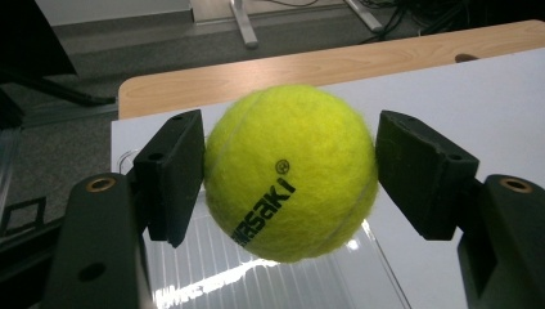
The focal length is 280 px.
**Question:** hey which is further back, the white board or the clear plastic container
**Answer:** the white board

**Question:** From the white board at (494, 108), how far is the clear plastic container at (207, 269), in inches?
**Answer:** 16.2 inches

